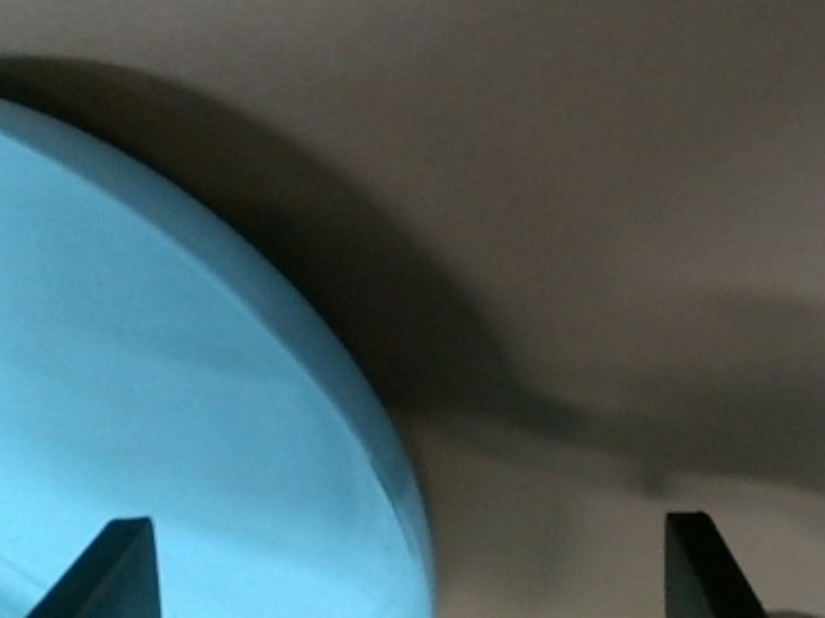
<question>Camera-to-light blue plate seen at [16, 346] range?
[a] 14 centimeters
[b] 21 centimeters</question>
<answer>b</answer>
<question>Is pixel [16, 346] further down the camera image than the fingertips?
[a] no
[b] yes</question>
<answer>a</answer>
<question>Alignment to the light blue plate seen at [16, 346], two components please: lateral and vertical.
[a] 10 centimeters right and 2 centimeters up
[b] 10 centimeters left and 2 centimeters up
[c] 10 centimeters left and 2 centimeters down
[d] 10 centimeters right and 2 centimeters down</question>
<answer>b</answer>
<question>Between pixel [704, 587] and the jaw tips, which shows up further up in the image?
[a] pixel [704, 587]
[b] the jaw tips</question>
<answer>b</answer>
